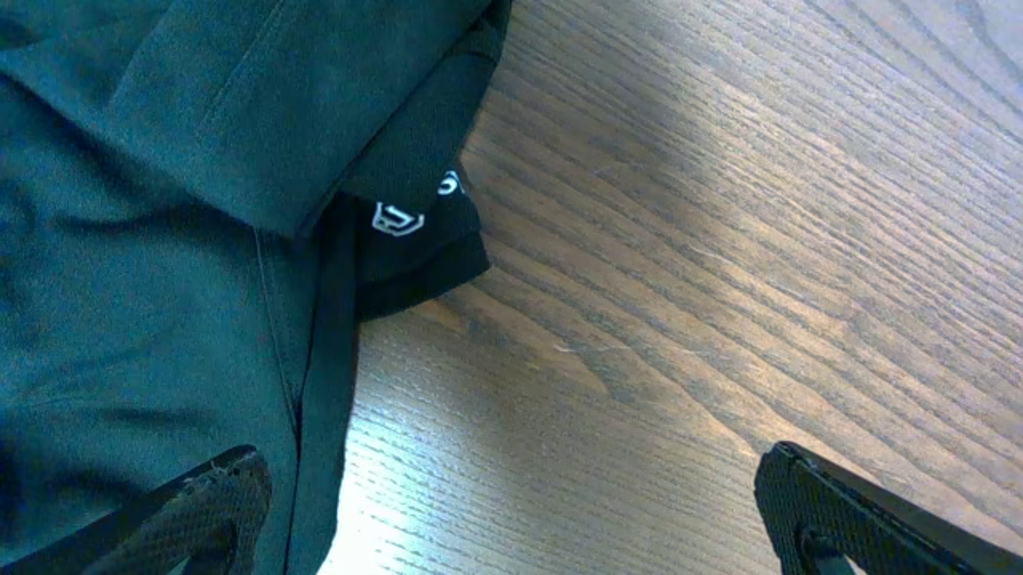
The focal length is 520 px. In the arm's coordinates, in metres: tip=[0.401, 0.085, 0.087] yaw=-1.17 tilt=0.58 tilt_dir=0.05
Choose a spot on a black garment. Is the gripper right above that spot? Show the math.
Black garment: at (232, 133)
Spot straight below the gripper: (454, 402)
Offset right in the image ≈ -0.070 m
Offset up in the image ≈ 0.082 m
Image right, in the arm's axes = (cos(yaw), sin(yaw)) = (cos(-1.17), sin(-1.17)) = (0.390, -0.921)
Image up, in the arm's axes = (-sin(yaw), cos(yaw)) = (0.921, 0.390)
Move = offset right × image right + offset up × image up = -0.070 × (0.390, -0.921) + 0.082 × (0.921, 0.390) = (0.048, 0.096) m
Target = tip + move = (0.401, 0.085) + (0.048, 0.096) = (0.449, 0.181) m
Length of the move = √(0.048² + 0.096²) = 0.107 m
Lined up (within 0.02 m)? 0.107 ≥ 0.02, so no
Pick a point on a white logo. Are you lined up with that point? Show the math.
White logo: at (395, 222)
Spot straight below the gripper: (454, 402)
Offset right in the image ≈ -0.022 m
Offset up in the image ≈ 0.063 m
Image right, in the arm's axes = (cos(yaw), sin(yaw)) = (cos(-1.17), sin(-1.17)) = (0.390, -0.921)
Image up, in the arm's axes = (-sin(yaw), cos(yaw)) = (0.921, 0.390)
Move = offset right × image right + offset up × image up = -0.022 × (0.390, -0.921) + 0.063 × (0.921, 0.390) = (0.049, 0.045) m
Target = tip + move = (0.401, 0.085) + (0.049, 0.045) = (0.450, 0.130) m
Length of the move = √(0.049² + 0.045²) = 0.067 m
Lined up (within 0.02 m)? 0.067 ≥ 0.02, so no
